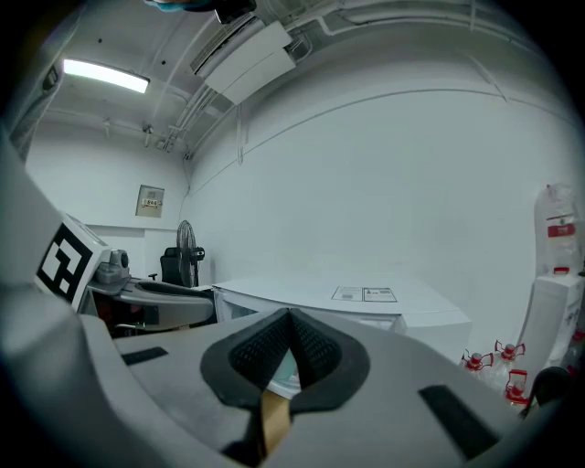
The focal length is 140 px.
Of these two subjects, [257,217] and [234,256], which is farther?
[234,256]

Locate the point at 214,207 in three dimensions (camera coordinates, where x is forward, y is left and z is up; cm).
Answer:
(157.2, 97.7, 37.2)

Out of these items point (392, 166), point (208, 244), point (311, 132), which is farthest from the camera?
point (208, 244)

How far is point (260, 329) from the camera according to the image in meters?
0.071

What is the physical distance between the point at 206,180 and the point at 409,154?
2.333 meters

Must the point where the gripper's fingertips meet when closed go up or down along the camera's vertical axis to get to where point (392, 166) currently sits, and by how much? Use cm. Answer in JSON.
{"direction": "up", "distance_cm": 45.3}

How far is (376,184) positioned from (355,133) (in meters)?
0.392

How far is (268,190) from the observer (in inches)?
43.20

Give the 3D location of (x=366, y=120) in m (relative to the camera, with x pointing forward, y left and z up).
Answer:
(0.692, -0.499, 0.789)

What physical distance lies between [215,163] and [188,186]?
1060 millimetres

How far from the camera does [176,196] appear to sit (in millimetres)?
2049

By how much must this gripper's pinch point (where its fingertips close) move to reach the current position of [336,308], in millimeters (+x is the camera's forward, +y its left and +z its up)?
(49, -62, -35)

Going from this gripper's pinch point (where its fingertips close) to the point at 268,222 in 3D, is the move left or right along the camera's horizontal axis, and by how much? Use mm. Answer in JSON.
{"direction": "left", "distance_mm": 185}

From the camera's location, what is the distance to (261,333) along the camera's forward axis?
0.229ft

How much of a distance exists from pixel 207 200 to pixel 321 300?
6.698 ft

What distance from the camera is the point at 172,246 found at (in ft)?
6.549

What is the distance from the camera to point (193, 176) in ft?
6.977

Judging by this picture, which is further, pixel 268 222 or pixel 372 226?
pixel 268 222

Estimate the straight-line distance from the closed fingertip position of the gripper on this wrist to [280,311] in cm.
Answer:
0.8

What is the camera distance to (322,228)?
2.778 ft

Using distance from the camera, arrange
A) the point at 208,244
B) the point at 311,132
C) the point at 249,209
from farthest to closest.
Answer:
the point at 208,244
the point at 249,209
the point at 311,132

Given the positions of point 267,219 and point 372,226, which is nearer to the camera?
point 372,226

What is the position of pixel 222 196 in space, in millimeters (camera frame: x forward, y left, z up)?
(1475, 816, 475)

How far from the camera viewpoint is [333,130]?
820 millimetres

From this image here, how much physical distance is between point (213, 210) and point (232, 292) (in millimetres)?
1650

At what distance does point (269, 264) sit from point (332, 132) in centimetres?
109.0

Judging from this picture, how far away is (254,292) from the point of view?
0.236 meters
